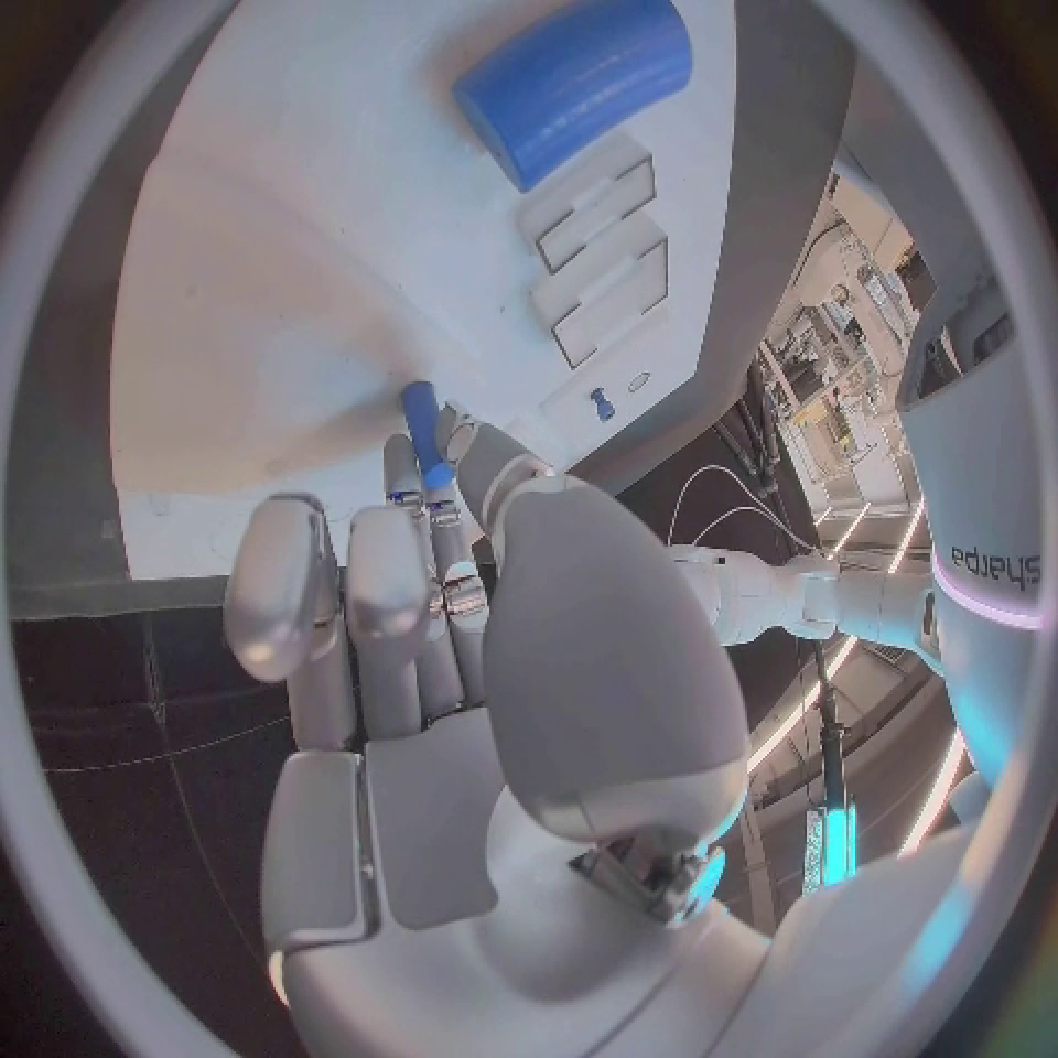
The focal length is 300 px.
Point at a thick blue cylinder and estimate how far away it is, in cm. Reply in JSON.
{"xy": [419, 402], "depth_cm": 12.9}
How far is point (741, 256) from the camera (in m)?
0.155
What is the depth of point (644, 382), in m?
0.254
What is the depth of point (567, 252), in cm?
10.3
